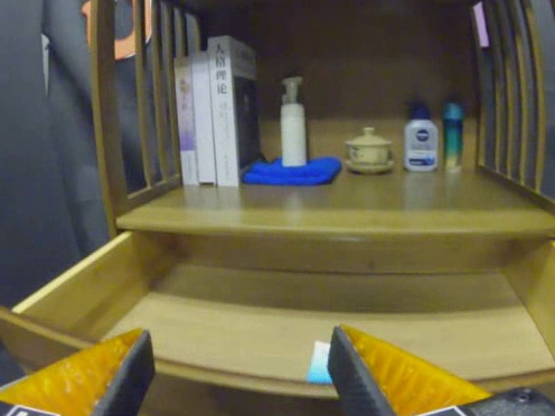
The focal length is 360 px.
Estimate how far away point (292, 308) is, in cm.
40.2
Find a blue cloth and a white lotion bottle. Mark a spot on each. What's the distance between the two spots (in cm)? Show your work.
Blue cloth: pixel (266, 171), depth ≈ 57.3 cm
White lotion bottle: pixel (291, 112), depth ≈ 62.4 cm
Offset in the image plane ≈ 13.4 cm
Depth offset = 62.4 - 57.3 = 5.1 cm
Total distance = sqrt(offset in the image plane^2 + depth offset^2) = sqrt(13.4^2 + 5.1^2) = 14.3 cm
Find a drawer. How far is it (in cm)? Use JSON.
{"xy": [510, 317], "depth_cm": 30.5}
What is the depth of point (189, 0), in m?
0.54
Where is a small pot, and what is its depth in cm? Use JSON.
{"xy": [370, 151], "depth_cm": 57.6}
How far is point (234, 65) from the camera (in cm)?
52.8
